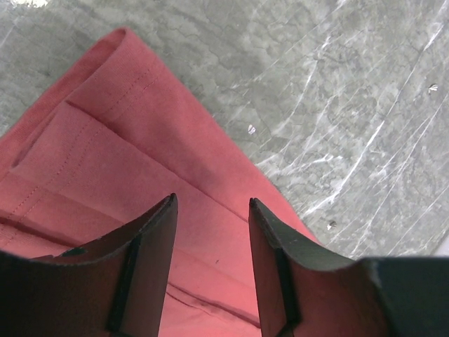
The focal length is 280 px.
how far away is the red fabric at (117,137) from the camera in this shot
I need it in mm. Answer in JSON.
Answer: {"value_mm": 141}
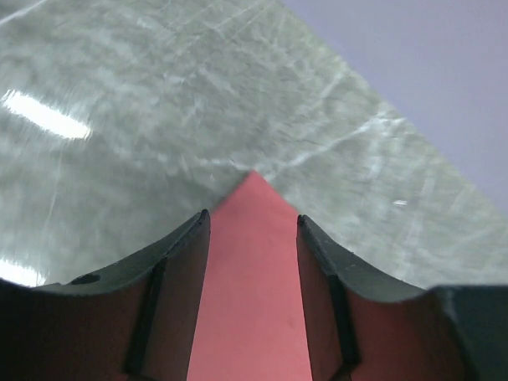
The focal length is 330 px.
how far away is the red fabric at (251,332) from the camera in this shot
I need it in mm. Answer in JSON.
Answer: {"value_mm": 330}
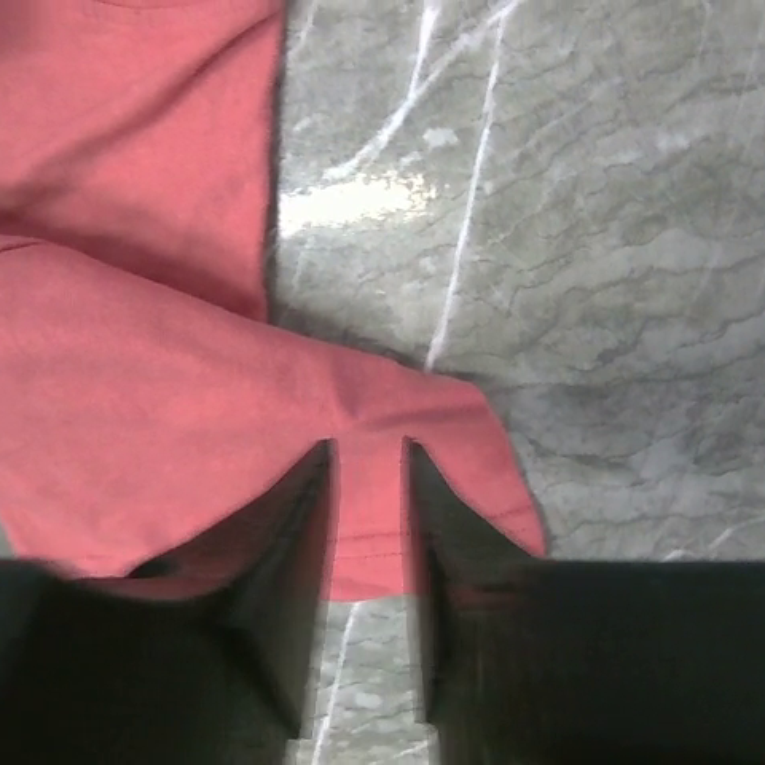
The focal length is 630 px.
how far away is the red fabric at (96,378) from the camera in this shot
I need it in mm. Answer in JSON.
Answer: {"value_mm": 173}
